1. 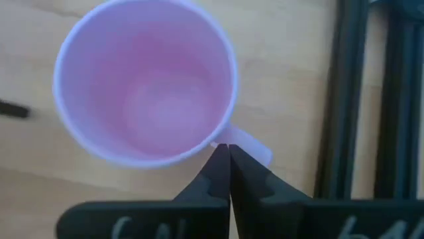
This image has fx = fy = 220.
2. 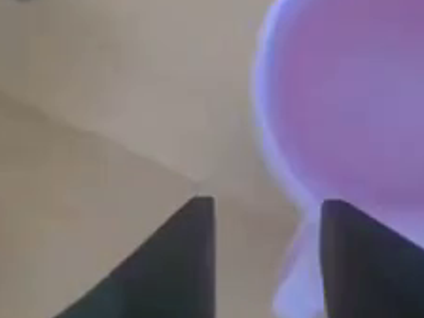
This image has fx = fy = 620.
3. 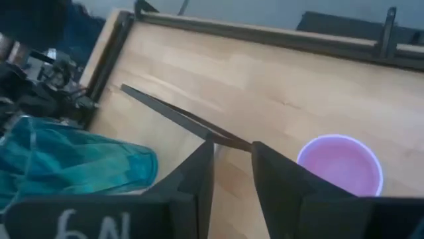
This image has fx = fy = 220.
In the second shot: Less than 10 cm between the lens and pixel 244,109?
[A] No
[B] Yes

A

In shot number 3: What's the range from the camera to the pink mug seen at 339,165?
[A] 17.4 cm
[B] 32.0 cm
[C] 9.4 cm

B

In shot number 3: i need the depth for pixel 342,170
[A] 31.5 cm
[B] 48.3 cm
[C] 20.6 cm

A

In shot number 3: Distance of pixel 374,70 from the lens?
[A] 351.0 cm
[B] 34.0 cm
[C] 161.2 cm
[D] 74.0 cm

B

